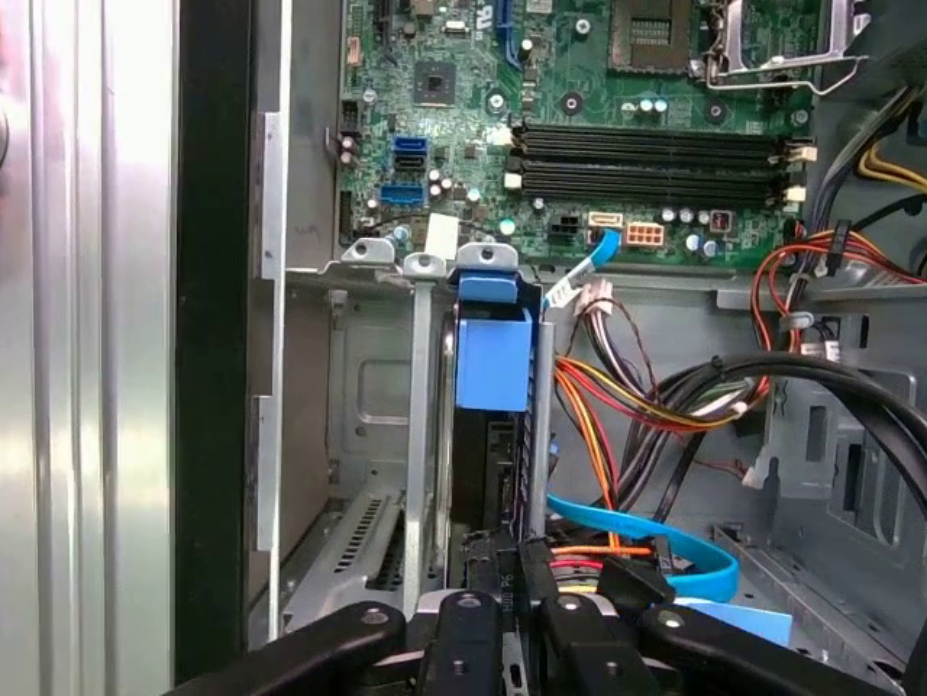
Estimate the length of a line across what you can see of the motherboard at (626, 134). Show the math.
Physical size ≈ 24.3 cm
Edge pixels: (338, 134), (807, 134)
Size in pixels = 807 − 338 = 469 px
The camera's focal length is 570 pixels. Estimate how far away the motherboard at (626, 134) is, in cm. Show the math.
Depth = focal length × physical size / size in pixels = 570 × 24.3 / 469 = 29.5 cm
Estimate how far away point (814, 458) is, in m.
0.266
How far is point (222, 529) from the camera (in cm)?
15.5
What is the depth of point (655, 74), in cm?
29.5
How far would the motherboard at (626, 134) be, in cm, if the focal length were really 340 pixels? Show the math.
Depth = focal length × physical size / size in pixels = 340 × 24.3 / 469 = 17.6 cm
